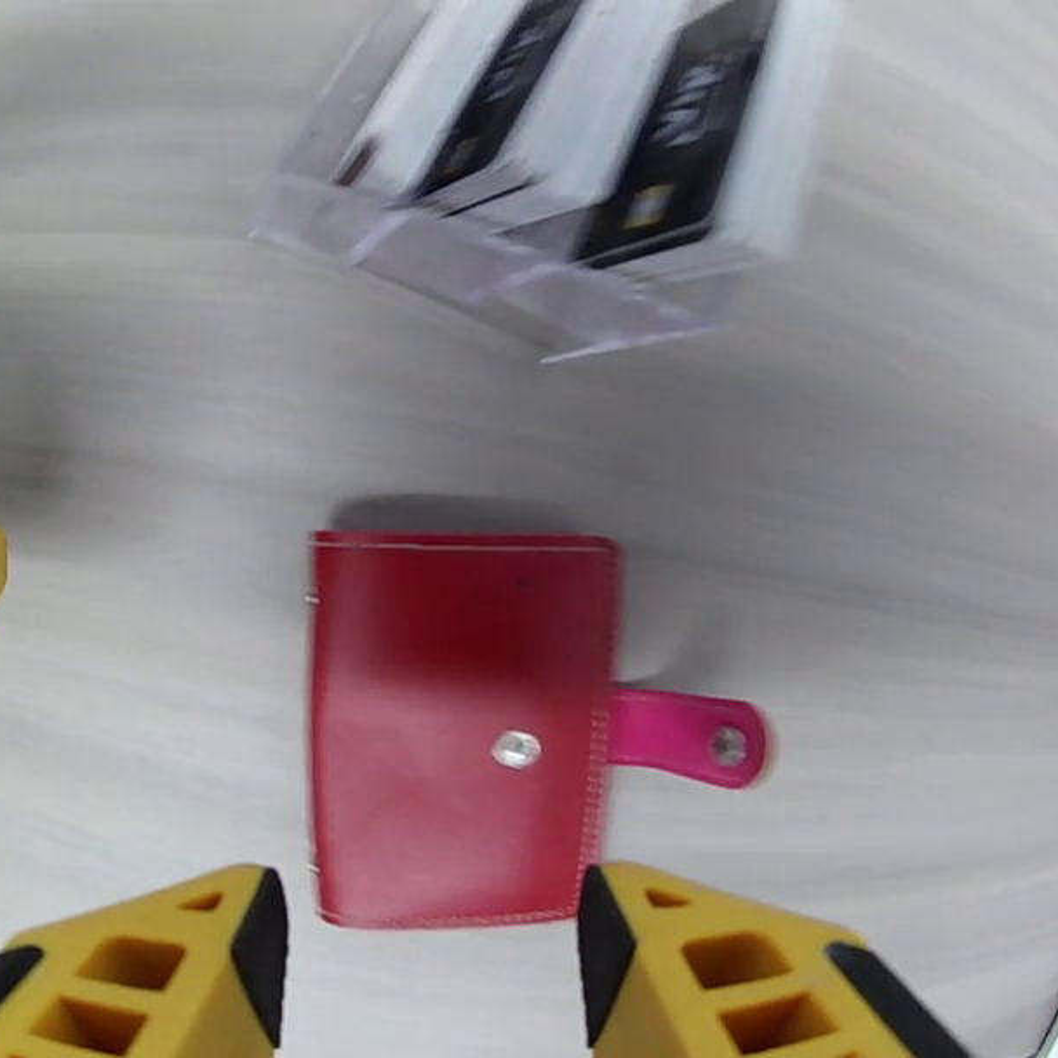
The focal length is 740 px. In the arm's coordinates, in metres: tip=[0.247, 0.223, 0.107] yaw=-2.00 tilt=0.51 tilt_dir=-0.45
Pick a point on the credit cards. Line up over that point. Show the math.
Credit cards: at (677, 120)
Where the gripper would land: (452, 755)
Offset right in the image ≈ 0.047 m
Offset up in the image ≈ 0.136 m
Image right, in the arm's axes = (cos(yaw), sin(yaw)) = (cos(-2.00), sin(-2.00)) = (-0.416, -0.909)
Image up, in the arm's axes = (-sin(yaw), cos(yaw)) = (0.909, -0.416)
Move = offset right * image right + offset up * image up = 0.047 * (-0.416, -0.909) + 0.136 * (0.909, -0.416) = (0.104, -0.099) m
New position = tip + move = (0.247, 0.223) + (0.104, -0.099) = (0.351, 0.124) m
Distance to move = sqrt(0.104^2 + (-0.099)^2) = 0.144 m
Lined up to begin with (within 0.02 m)? 0.144 >= 0.02, so no
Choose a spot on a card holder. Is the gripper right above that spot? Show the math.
Card holder: at (462, 729)
Where the gripper would land: (452, 755)
Offset right in the image ≈ 0.002 m
Offset up in the image ≈ 0.007 m
Image right, in the arm's axes = (cos(yaw), sin(yaw)) = (cos(-2.00), sin(-2.00)) = (-0.416, -0.909)
Image up, in the arm's axes = (-sin(yaw), cos(yaw)) = (0.909, -0.416)
Move = offset right * image right + offset up * image up = 0.002 * (-0.416, -0.909) + 0.007 * (0.909, -0.416) = (0.006, -0.005) m
New position = tip + move = (0.247, 0.223) + (0.006, -0.005) = (0.253, 0.218) m
Distance to move = sqrt(0.006^2 + (-0.005)^2) = 0.008 m
Lined up (within 0.02 m)? 0.008 < 0.02, so yes
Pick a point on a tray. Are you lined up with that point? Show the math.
Tray: at (571, 307)
Where the gripper would land: (452, 755)
Offset right in the image ≈ 0.034 m
Offset up in the image ≈ 0.117 m
Image right, in the arm's axes = (cos(yaw), sin(yaw)) = (cos(-2.00), sin(-2.00)) = (-0.416, -0.909)
Image up, in the arm's axes = (-sin(yaw), cos(yaw)) = (0.909, -0.416)
Move = offset right * image right + offset up * image up = 0.034 * (-0.416, -0.909) + 0.117 * (0.909, -0.416) = (0.092, -0.080) m
New position = tip + move = (0.247, 0.223) + (0.092, -0.080) = (0.339, 0.143) m
Distance to move = sqrt(0.092^2 + (-0.080)^2) = 0.122 m
Lined up (within 0.02 m)? 0.122 >= 0.02, so no
